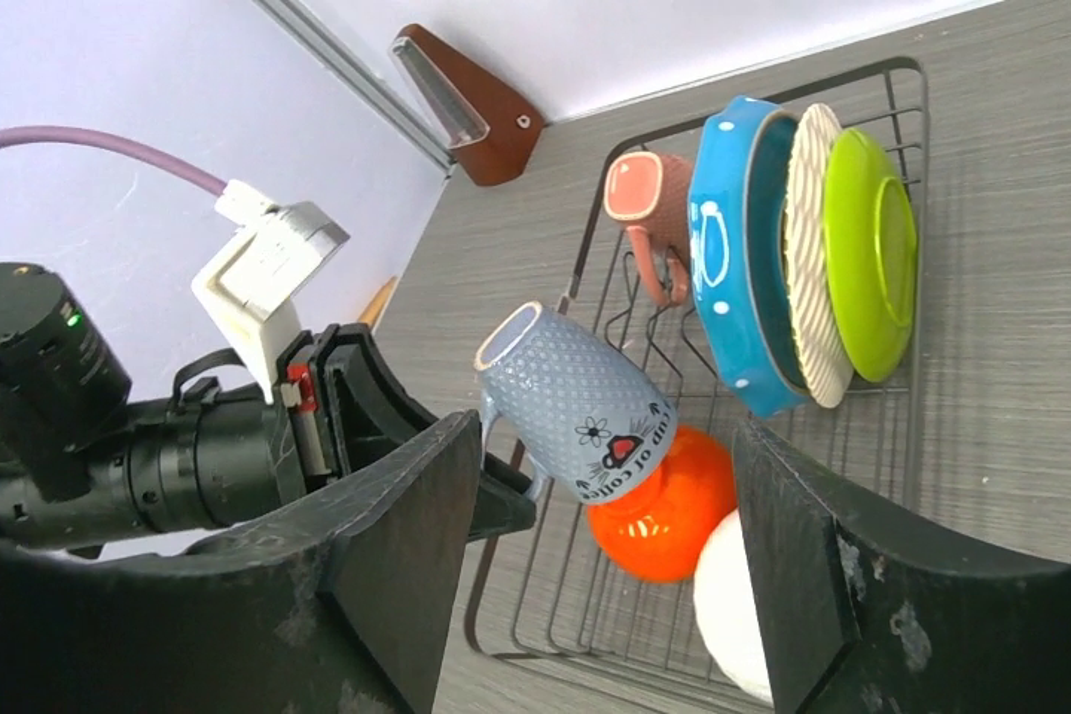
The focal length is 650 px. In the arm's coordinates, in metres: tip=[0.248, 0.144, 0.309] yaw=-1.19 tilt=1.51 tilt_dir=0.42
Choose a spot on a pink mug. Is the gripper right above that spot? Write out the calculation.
Pink mug: pixel (653, 208)
Spot straight below the gripper: (911, 649)
Offset right in the picture ≈ -0.072 m
Offset up in the picture ≈ 0.269 m
Picture right, in the arm's axes = (cos(yaw), sin(yaw)) = (cos(-1.19), sin(-1.19)) = (0.372, -0.928)
Picture up, in the arm's axes = (-sin(yaw), cos(yaw)) = (0.928, 0.372)
Move = offset right * picture right + offset up * picture up = -0.072 * (0.372, -0.928) + 0.269 * (0.928, 0.372) = (0.223, 0.167) m
Target = tip + move = (0.248, 0.144) + (0.223, 0.167) = (0.471, 0.311) m
Length of the move = sqrt(0.223^2 + 0.167^2) = 0.279 m
Lined up (within 0.02 m)? 0.279 >= 0.02, so no
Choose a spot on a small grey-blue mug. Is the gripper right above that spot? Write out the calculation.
Small grey-blue mug: pixel (576, 405)
Spot straight below the gripper: (911, 649)
Offset right in the picture ≈ -0.077 m
Offset up in the picture ≈ 0.077 m
Picture right, in the arm's axes = (cos(yaw), sin(yaw)) = (cos(-1.19), sin(-1.19)) = (0.372, -0.928)
Picture up, in the arm's axes = (-sin(yaw), cos(yaw)) = (0.928, 0.372)
Move = offset right * picture right + offset up * picture up = -0.077 * (0.372, -0.928) + 0.077 * (0.928, 0.372) = (0.043, 0.100) m
Target = tip + move = (0.248, 0.144) + (0.043, 0.100) = (0.291, 0.244) m
Length of the move = sqrt(0.043^2 + 0.100^2) = 0.109 m
Lined up (within 0.02 m)? 0.109 >= 0.02, so no
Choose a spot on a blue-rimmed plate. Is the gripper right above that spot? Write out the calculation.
Blue-rimmed plate: pixel (732, 253)
Spot straight below the gripper: (911, 649)
Offset right in the picture ≈ -0.005 m
Offset up in the picture ≈ 0.155 m
Picture right, in the arm's axes = (cos(yaw), sin(yaw)) = (cos(-1.19), sin(-1.19)) = (0.372, -0.928)
Picture up, in the arm's axes = (-sin(yaw), cos(yaw)) = (0.928, 0.372)
Move = offset right * picture right + offset up * picture up = -0.005 * (0.372, -0.928) + 0.155 * (0.928, 0.372) = (0.142, 0.062) m
Target = tip + move = (0.248, 0.144) + (0.142, 0.062) = (0.390, 0.206) m
Length of the move = sqrt(0.142^2 + 0.062^2) = 0.155 m
Lined up (within 0.02 m)? 0.155 >= 0.02, so no
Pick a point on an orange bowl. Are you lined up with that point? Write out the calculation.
Orange bowl: pixel (665, 506)
Spot straight below the gripper: (911, 649)
Offset right in the picture ≈ -0.106 m
Offset up in the picture ≈ 0.081 m
Picture right, in the arm's axes = (cos(yaw), sin(yaw)) = (cos(-1.19), sin(-1.19)) = (0.372, -0.928)
Picture up, in the arm's axes = (-sin(yaw), cos(yaw)) = (0.928, 0.372)
Move = offset right * picture right + offset up * picture up = -0.106 * (0.372, -0.928) + 0.081 * (0.928, 0.372) = (0.036, 0.129) m
Target = tip + move = (0.248, 0.144) + (0.036, 0.129) = (0.284, 0.273) m
Length of the move = sqrt(0.036^2 + 0.129^2) = 0.134 m
Lined up (within 0.02 m)? 0.134 >= 0.02, so no
